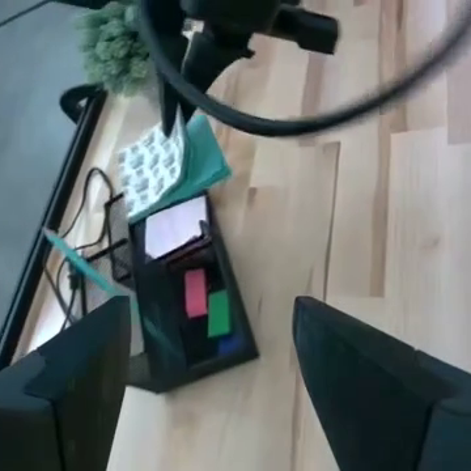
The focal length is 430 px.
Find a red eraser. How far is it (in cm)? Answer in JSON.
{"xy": [194, 289], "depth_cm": 39.8}
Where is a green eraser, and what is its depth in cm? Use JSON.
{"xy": [216, 312], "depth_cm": 37.6}
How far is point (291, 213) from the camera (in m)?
0.400
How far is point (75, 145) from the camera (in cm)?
61.0
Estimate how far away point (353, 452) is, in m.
0.077
